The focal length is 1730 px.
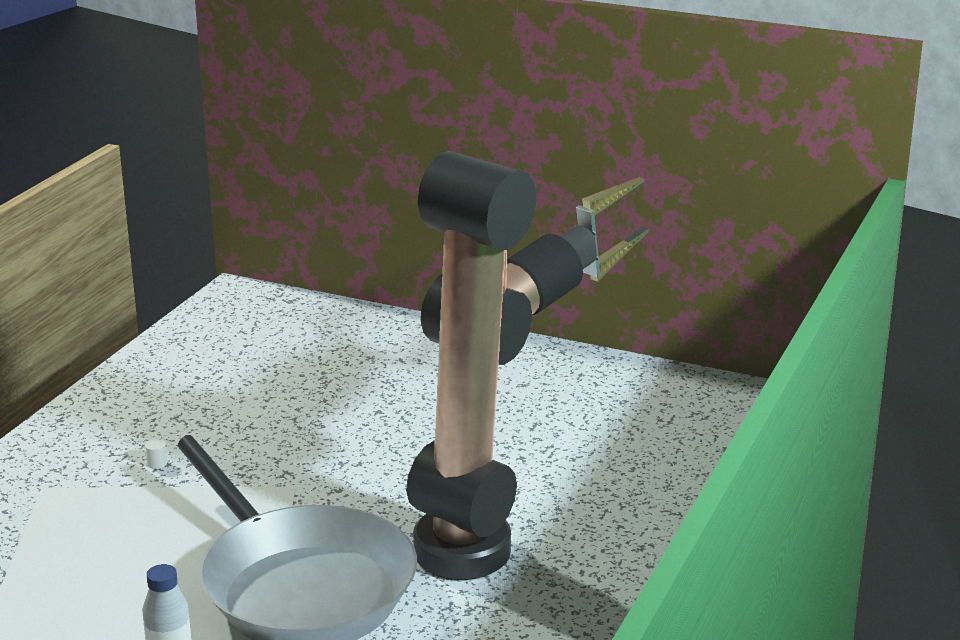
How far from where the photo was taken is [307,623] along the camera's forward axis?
74.12 inches

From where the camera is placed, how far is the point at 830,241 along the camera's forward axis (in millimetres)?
2263

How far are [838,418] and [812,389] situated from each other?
0.693 feet

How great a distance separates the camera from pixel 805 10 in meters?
4.583

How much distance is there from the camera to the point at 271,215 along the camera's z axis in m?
2.613

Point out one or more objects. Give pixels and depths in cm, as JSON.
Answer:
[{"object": "bottle", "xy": [165, 606], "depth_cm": 173.2}, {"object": "cap", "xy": [156, 453], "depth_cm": 216.9}]

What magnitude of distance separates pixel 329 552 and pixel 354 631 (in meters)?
0.179

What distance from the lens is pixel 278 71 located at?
8.203 ft

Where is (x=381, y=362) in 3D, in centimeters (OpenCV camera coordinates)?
(-13.8, 6.0, 243.1)

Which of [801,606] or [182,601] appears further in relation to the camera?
[801,606]

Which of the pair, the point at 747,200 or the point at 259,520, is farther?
the point at 747,200

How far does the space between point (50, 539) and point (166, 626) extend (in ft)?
1.176

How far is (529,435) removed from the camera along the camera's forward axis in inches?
88.56

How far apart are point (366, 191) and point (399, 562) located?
0.739 metres

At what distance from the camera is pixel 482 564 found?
195.4 cm

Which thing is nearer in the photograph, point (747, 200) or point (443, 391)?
point (443, 391)

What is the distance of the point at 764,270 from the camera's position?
7.608 feet

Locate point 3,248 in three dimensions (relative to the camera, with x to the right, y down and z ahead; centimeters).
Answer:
(-68.3, -10.3, 248.0)
